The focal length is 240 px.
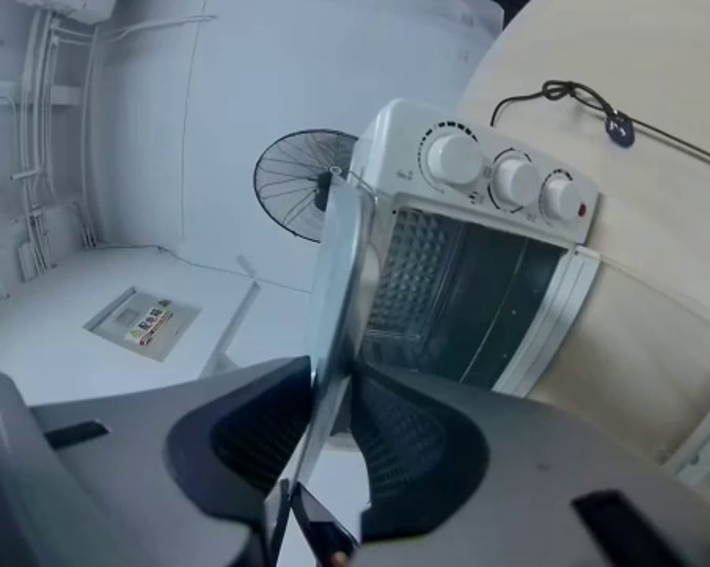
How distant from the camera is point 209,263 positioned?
1656 millimetres

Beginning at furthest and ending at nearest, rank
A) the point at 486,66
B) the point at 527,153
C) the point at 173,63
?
the point at 173,63, the point at 486,66, the point at 527,153

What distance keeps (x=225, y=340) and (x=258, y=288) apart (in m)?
0.56

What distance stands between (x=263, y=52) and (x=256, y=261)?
4.719ft

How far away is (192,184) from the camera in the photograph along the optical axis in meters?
1.34

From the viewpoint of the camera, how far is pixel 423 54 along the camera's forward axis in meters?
1.04

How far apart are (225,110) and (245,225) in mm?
798

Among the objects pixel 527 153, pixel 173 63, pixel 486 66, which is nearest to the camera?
pixel 527 153

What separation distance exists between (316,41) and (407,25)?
0.59 m

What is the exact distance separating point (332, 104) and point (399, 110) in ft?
4.62

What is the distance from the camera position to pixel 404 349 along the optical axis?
1.678ft

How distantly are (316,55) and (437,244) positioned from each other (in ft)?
4.67

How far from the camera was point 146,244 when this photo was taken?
1.52m

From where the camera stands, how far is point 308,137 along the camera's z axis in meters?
0.97

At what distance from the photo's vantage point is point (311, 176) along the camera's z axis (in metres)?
1.07

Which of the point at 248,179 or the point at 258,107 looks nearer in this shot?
the point at 258,107

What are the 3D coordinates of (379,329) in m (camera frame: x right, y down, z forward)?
(0.055, 0.103, 0.538)

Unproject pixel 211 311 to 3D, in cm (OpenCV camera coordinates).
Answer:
(-85.2, 19.5, 128.4)

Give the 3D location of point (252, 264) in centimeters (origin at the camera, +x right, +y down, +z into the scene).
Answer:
(-77.3, -12.7, 167.9)

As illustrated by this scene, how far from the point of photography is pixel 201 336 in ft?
3.67

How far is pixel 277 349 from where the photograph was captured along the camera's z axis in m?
1.28

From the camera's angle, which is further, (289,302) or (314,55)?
(289,302)

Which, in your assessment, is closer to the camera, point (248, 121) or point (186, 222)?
point (248, 121)
